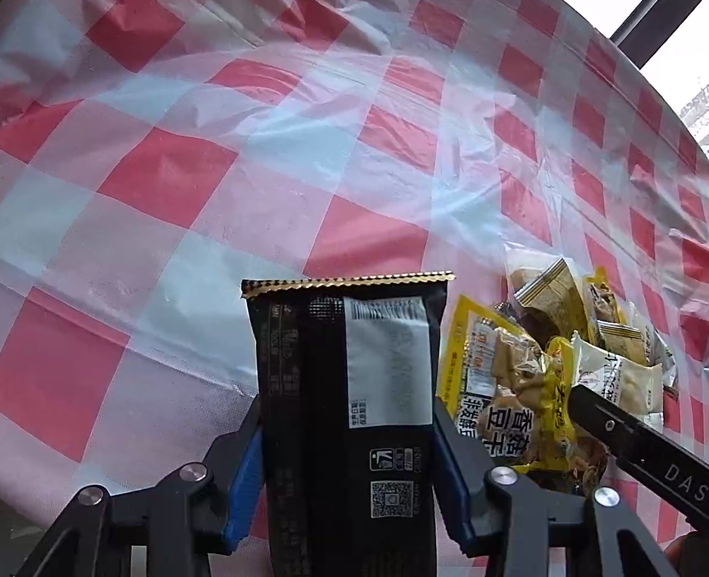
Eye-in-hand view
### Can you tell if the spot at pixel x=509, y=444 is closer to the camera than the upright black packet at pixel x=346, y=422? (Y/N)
N

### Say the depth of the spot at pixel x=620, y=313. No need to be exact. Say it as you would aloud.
twenty-three centimetres

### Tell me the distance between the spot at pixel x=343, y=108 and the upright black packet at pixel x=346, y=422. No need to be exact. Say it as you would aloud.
twenty-two centimetres

